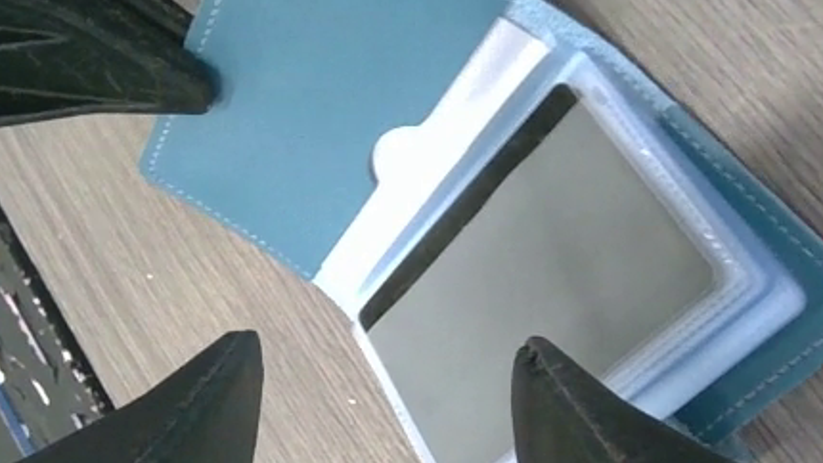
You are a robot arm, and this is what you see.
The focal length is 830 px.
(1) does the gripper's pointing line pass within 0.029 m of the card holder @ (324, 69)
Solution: Yes
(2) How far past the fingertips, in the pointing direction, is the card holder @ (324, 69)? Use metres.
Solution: 0.074
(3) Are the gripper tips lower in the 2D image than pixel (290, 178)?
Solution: Yes
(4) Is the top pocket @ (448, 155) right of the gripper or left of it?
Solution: right
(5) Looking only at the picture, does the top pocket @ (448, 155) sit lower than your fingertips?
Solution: No
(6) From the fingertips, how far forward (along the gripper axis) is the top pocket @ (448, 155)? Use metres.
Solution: 0.060
